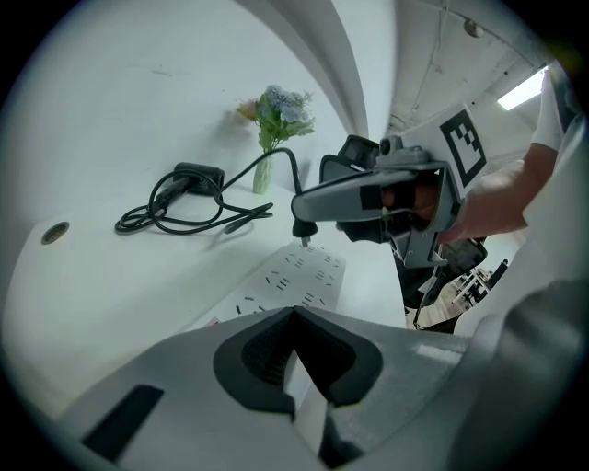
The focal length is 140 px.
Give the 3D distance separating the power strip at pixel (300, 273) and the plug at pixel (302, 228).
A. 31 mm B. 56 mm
B.
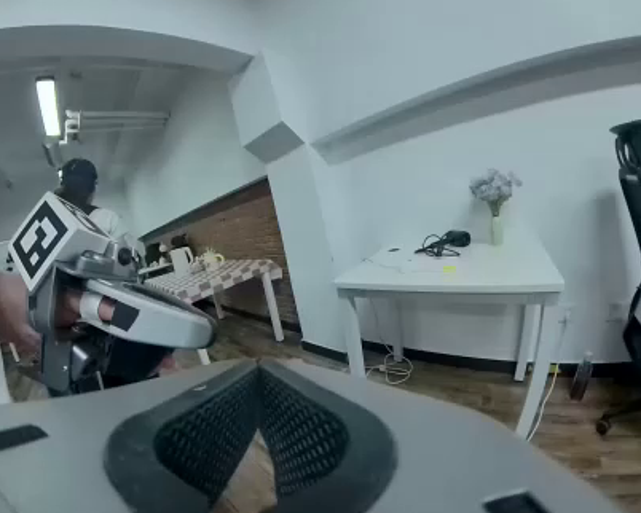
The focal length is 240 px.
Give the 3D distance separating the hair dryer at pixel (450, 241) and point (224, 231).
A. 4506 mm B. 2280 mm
B.
